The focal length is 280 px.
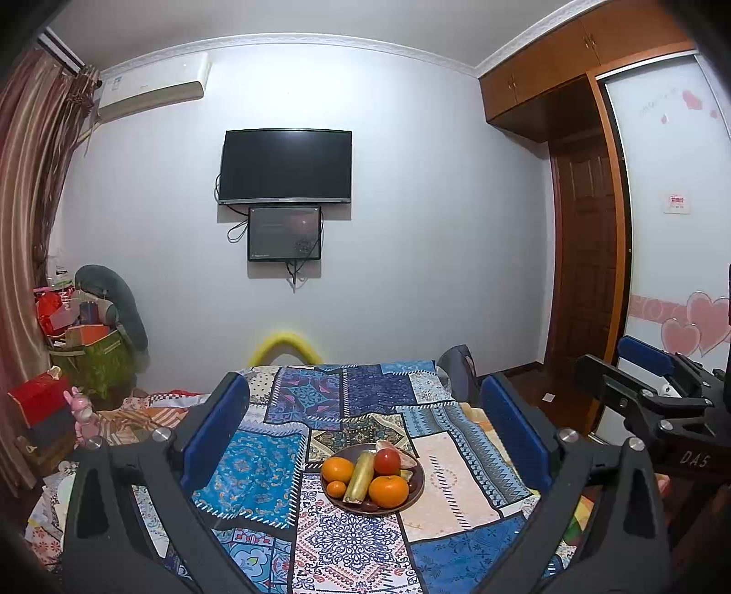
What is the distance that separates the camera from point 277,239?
1392mm

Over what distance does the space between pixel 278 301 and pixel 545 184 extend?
90.50 inches

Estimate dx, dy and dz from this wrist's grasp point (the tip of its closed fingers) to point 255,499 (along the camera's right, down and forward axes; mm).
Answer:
(-192, 318, 230)

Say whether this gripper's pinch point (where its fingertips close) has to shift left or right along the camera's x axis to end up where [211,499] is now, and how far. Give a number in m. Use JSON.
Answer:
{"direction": "left", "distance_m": 0.269}

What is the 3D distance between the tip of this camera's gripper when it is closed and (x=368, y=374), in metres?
0.78

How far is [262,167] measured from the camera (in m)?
1.31

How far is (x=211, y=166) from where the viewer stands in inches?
51.03

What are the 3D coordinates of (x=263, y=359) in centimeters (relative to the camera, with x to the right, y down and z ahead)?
(-59.0, 37.2, 150.1)

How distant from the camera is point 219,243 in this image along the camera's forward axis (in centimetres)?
137.9

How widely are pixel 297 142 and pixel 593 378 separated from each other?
1598 millimetres

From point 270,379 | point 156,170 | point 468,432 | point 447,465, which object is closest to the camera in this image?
point 447,465

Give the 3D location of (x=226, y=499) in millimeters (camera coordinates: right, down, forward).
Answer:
(-246, 360, 350)

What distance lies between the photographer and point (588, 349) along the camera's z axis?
5.292 ft

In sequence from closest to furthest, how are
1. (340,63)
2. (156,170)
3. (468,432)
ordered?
(468,432) → (156,170) → (340,63)

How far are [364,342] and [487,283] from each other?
0.96m

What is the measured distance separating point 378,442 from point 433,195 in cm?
153.4

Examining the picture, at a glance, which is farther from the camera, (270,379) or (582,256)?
(582,256)

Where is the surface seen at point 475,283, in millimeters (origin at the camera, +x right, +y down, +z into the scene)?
(748, -73, 1841)

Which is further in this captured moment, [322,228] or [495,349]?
[495,349]

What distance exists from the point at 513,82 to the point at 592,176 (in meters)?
0.90

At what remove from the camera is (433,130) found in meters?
1.61

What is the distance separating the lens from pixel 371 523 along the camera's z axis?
13.66 inches

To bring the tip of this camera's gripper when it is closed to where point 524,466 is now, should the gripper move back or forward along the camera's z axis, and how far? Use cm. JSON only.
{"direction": "back", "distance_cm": 5.5}

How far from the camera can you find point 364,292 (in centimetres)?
163.7

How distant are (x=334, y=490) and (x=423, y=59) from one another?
94.35 inches

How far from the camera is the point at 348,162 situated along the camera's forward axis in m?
1.44

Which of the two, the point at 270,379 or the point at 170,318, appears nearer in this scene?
the point at 270,379
